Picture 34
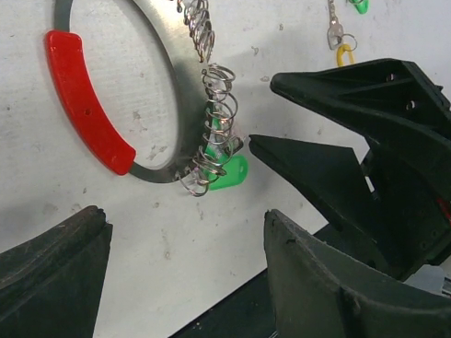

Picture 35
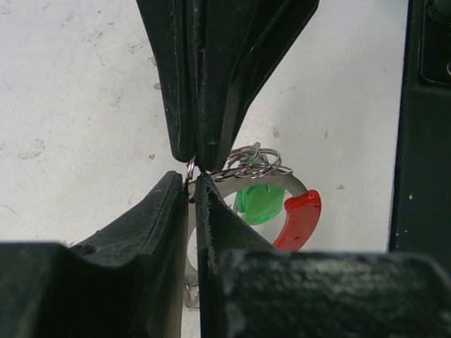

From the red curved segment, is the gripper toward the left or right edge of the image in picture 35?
left
